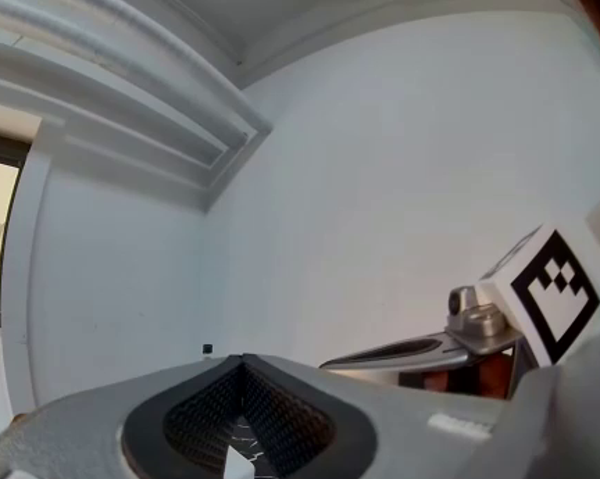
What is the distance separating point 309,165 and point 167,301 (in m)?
1.059

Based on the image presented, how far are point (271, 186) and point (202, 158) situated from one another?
25.34 inches

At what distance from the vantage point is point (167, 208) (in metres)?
1.053

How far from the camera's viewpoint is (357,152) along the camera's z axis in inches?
37.03

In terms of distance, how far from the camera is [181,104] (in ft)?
2.851

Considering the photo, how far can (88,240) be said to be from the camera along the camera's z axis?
2.088ft

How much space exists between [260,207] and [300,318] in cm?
61.2

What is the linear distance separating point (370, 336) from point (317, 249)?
42.0 centimetres

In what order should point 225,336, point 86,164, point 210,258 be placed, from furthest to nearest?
1. point 210,258
2. point 225,336
3. point 86,164

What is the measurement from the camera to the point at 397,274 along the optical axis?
78.5 centimetres

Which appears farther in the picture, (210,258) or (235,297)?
(210,258)

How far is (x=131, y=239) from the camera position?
835 millimetres

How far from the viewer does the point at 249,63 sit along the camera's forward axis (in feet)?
4.974

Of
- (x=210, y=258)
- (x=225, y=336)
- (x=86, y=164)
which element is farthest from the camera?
(x=210, y=258)

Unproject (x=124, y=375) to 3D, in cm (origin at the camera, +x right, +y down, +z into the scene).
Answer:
(-83.1, 68.3, 67.3)

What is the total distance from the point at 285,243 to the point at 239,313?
451 mm

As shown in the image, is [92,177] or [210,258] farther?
[210,258]

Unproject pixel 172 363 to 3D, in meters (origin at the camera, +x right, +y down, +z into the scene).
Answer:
(-0.699, 0.720, 0.934)

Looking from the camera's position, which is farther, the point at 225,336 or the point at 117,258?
the point at 225,336

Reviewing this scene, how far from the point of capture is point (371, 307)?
2.623ft

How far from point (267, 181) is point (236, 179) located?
0.806ft

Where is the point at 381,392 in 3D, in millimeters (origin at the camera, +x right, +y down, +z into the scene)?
(33, 55, 67)

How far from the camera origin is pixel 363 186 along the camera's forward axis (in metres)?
0.904
